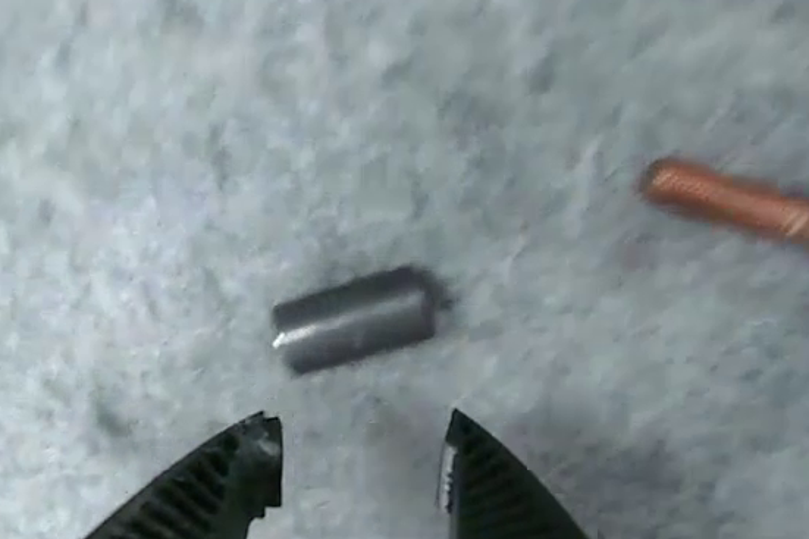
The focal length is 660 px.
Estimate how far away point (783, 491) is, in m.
0.171
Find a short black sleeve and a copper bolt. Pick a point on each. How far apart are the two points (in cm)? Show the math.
Short black sleeve: at (354, 317), depth ≈ 15.6 cm
Copper bolt: at (728, 199), depth ≈ 13.8 cm
Offset in the image plane ≈ 8.0 cm
Depth offset = 15.6 - 13.8 = 1.8 cm
Total distance = √(offset in the image plane² + depth offset²) = √(8.0² + 1.8²) = 8.2 cm
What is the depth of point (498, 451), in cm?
11.8
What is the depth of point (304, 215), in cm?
14.8
